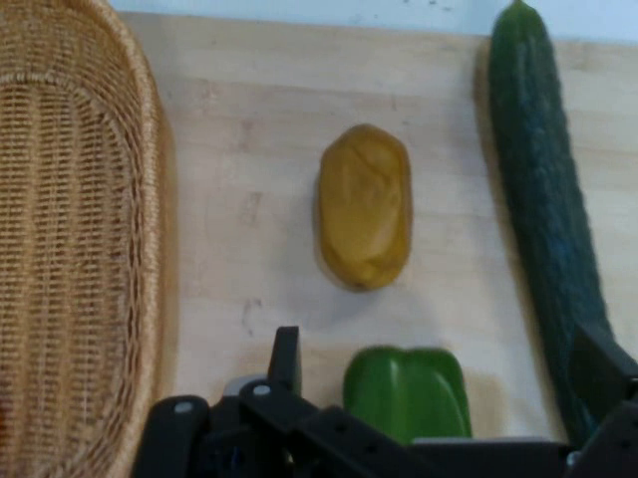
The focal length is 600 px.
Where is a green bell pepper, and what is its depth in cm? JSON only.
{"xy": [407, 391], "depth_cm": 28.3}
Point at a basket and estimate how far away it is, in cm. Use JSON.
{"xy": [71, 249], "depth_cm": 37.1}
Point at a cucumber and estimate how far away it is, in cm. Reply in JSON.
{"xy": [543, 199], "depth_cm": 32.3}
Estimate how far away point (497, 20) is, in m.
0.36
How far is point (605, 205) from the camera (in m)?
0.35
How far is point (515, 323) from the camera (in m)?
0.34
